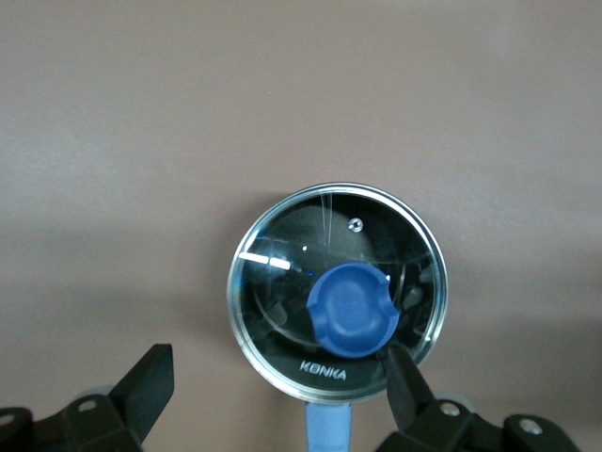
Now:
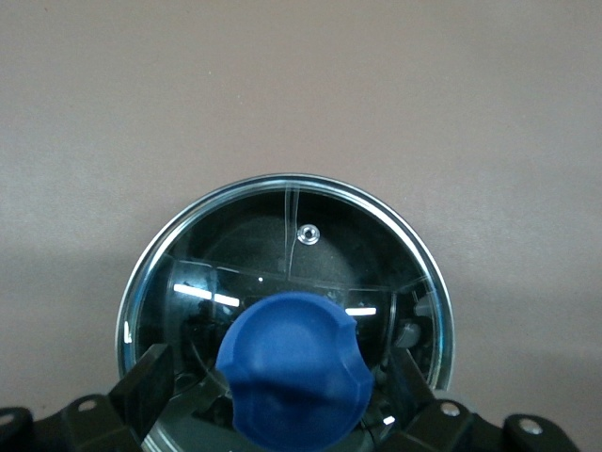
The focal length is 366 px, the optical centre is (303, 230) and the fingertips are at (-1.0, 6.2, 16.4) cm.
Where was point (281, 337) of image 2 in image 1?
[344, 290]
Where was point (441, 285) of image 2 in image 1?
[441, 261]
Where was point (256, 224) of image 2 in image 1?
[304, 211]
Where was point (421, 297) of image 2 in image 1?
[425, 268]
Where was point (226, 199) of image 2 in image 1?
[296, 201]
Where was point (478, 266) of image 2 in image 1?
[467, 246]
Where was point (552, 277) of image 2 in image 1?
[523, 255]
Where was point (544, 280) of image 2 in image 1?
[516, 257]
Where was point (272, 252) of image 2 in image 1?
[315, 232]
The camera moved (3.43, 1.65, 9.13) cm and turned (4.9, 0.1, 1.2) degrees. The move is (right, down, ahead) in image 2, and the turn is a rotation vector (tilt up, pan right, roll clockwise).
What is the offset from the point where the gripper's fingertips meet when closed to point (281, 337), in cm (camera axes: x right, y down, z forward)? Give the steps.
Match in image 1: (344, 290)
Lens distortion: small
With the camera's turn undone = (344, 290) rotated by (-4.9, -0.1, -1.2) degrees = (346, 322)
Shift in x = 346 - 281 = 65 px
Pixels from centre = 346 - 303 = 43 px
Depth = (focal length · move right - pixels from centre · move ahead) / shift = (366 · 3.43 - 43 · 9.13) / 65 = (1255.38 - 392.59) / 65 = 862.79 / 65 = 13.3 cm
Right of the camera = (x - centre x) · depth / focal length = (281 - 303) · 13.3 / 366 = -0.8 cm
Down from the camera = (y - centre y) · depth / focal length = (337 - 230) · 13.3 / 366 = 3.9 cm
From the fingertips = (right, down, depth) - fingertips = (-0.8, 3.9, 13.3) - (-1.0, 6.2, 16.4) = (0.2, -2.3, -3.1) cm
Between the fingers? no
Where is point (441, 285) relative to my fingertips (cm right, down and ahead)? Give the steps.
Match in image 1: (441, 261)
Lens distortion: small
With the camera's turn undone = (441, 261) rotated by (-4.9, -0.1, -1.2) degrees = (443, 290)
Shift in y = 290 - 285 = 5 px, too small to triangulate
Estimated depth ≈ 18.9 cm
Right of the camera = (x - centre x) · depth / focal length = (441 - 303) · 18.9 / 366 = 7.1 cm
Down from the camera = (y - centre y) · depth / focal length = (285 - 230) · 18.9 / 366 = 2.8 cm
From the fingertips = (right, down, depth) - fingertips = (7.1, 2.8, 18.9) - (-1.0, 6.2, 16.4) = (8.1, -3.4, 2.5) cm
Between the fingers? no
